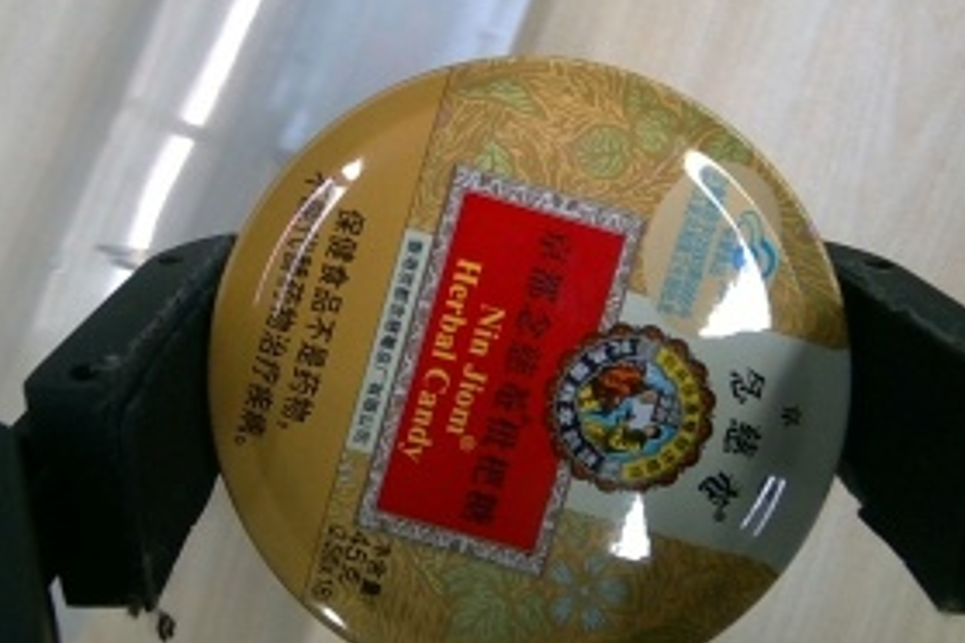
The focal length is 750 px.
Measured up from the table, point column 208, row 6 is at 0.00 metres.
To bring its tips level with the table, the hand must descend 0.12 metres.
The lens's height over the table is 0.23 metres.
